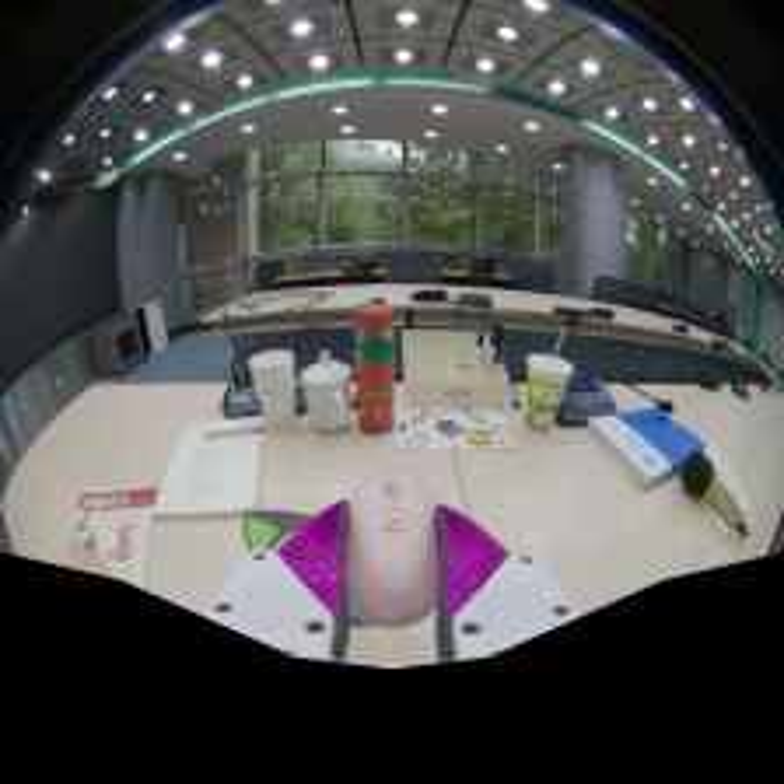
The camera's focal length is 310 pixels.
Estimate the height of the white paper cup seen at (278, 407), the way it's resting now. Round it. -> It stands 0.08 metres high.
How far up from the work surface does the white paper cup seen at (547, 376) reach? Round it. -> It's 0.13 metres tall.
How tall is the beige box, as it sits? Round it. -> It's 0.12 metres tall.
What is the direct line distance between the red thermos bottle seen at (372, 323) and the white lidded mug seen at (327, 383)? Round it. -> That's roughly 0.12 metres.
